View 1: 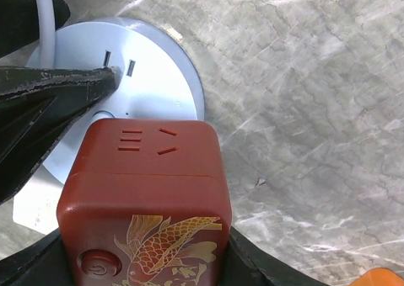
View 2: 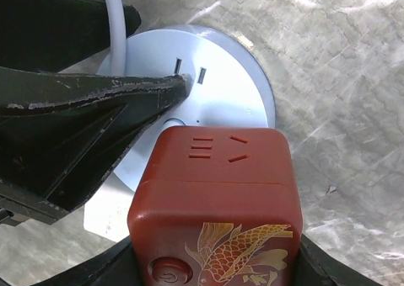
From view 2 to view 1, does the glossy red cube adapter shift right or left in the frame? left
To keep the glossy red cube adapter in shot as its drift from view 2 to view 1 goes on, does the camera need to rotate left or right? left
